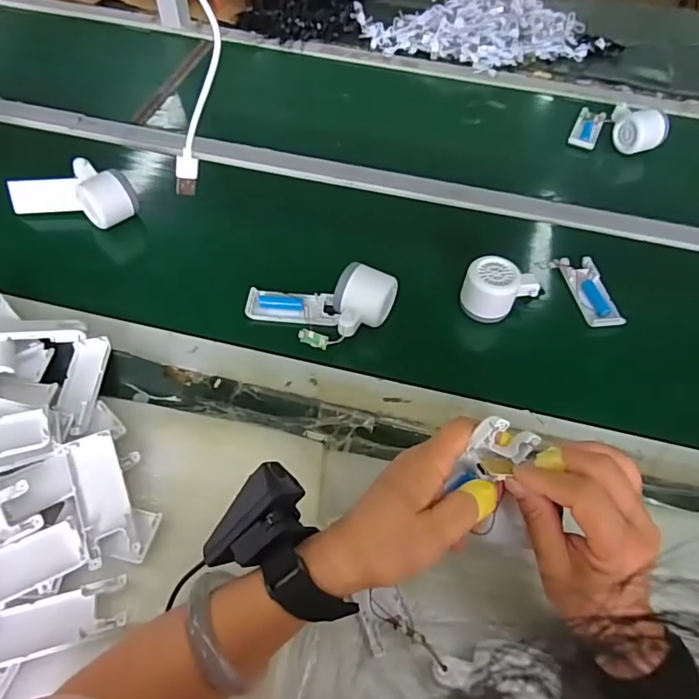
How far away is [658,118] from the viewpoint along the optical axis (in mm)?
747

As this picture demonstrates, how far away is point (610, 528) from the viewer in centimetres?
28.5

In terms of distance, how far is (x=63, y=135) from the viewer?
29.22 inches

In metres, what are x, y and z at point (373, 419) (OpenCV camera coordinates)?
(0.023, 0.068, 0.503)

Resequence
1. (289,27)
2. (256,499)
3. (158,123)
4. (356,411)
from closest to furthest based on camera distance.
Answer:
(256,499)
(356,411)
(158,123)
(289,27)

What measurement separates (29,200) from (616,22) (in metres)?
1.099

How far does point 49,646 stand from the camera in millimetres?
359

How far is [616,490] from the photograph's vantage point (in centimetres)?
29.7

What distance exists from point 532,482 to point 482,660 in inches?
6.06

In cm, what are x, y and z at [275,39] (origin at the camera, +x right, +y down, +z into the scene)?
(-13.5, -56.3, 93.5)

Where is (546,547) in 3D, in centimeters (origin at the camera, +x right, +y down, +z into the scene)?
(11.9, 11.9, 31.1)

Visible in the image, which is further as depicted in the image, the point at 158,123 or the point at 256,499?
the point at 158,123

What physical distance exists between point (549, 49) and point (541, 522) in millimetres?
934

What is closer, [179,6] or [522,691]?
[522,691]

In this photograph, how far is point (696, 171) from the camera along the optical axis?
0.884 m

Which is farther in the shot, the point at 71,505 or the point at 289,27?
the point at 289,27

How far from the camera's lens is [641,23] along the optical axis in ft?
3.339

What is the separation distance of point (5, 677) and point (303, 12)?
1.078m

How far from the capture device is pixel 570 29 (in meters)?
0.982

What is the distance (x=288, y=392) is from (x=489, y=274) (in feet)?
0.820

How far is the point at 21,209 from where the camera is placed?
65.2 centimetres

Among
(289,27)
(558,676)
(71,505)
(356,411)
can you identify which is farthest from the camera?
(289,27)

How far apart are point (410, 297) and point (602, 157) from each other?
0.366m
